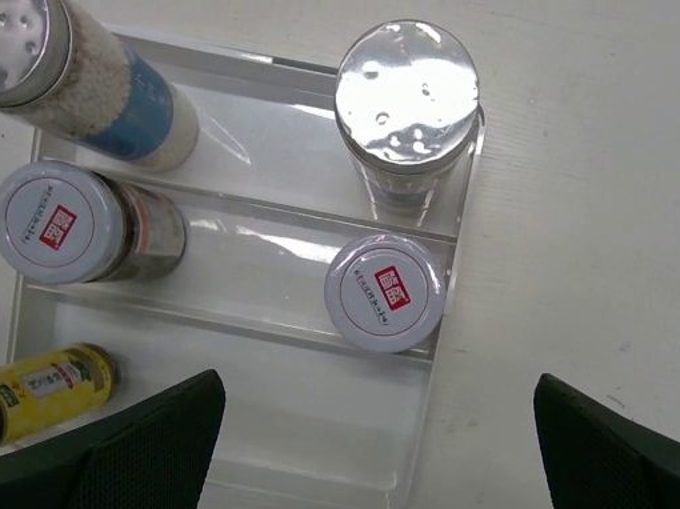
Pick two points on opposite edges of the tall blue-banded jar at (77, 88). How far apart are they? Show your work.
Physical size ≈ 5.3 cm
Opposite edges: (58, 134), (103, 28)
Size in the image = √((103 − 58)² + (134 − 28)²) = 115 px
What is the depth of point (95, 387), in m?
0.319
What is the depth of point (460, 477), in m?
0.371
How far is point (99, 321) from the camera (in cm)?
35.9
